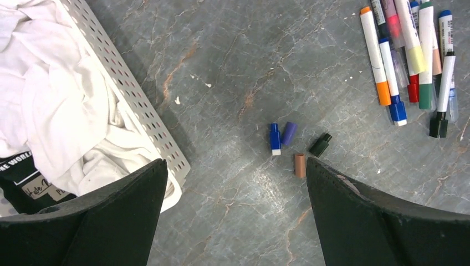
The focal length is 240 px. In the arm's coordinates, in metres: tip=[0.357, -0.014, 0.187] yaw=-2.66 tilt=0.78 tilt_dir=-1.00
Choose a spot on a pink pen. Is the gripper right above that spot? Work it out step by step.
Pink pen: at (394, 25)
Where the gripper would land: (248, 133)
Gap right in the picture ~ 0.176 m
Gap up in the picture ~ 0.131 m
Picture right, in the arm's axes = (cos(yaw), sin(yaw)) = (cos(-2.66), sin(-2.66)) = (-0.886, -0.463)
Picture up, in the arm's axes = (-sin(yaw), cos(yaw)) = (0.463, -0.886)
Move = gap right * picture right + gap up * picture up = 0.176 * (-0.886, -0.463) + 0.131 * (0.463, -0.886) = (-0.095, -0.198) m
New position = tip + move = (0.357, -0.014) + (-0.095, -0.198) = (0.262, -0.212) m
Length of the move = sqrt((-0.095)**2 + (-0.198)**2) = 0.220 m
Lined up (within 0.02 m)? 0.220 >= 0.02, so no
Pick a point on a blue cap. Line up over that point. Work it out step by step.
Blue cap: at (291, 127)
Where the gripper would land: (248, 133)
Gap right in the picture ~ 0.056 m
Gap up in the picture ~ 0.008 m
Picture right, in the arm's axes = (cos(yaw), sin(yaw)) = (cos(-2.66), sin(-2.66)) = (-0.886, -0.463)
Picture up, in the arm's axes = (-sin(yaw), cos(yaw)) = (0.463, -0.886)
Move = gap right * picture right + gap up * picture up = 0.056 * (-0.886, -0.463) + 0.008 * (0.463, -0.886) = (-0.046, -0.033) m
New position = tip + move = (0.357, -0.014) + (-0.046, -0.033) = (0.311, -0.047) m
Length of the move = sqrt((-0.046)**2 + (-0.033)**2) = 0.057 m
Lined up before the move (within 0.02 m)? 0.057 >= 0.02, so no
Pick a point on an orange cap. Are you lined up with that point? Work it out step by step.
Orange cap: at (382, 86)
Where the gripper would land: (248, 133)
Gap right in the picture ~ 0.168 m
Gap up in the picture ~ 0.060 m
Picture right, in the arm's axes = (cos(yaw), sin(yaw)) = (cos(-2.66), sin(-2.66)) = (-0.886, -0.463)
Picture up, in the arm's axes = (-sin(yaw), cos(yaw)) = (0.463, -0.886)
Move = gap right * picture right + gap up * picture up = 0.168 * (-0.886, -0.463) + 0.060 * (0.463, -0.886) = (-0.121, -0.131) m
New position = tip + move = (0.357, -0.014) + (-0.121, -0.131) = (0.236, -0.145) m
Length of the move = sqrt((-0.121)**2 + (-0.131)**2) = 0.178 m
Lined up (within 0.02 m)? 0.178 >= 0.02, so no
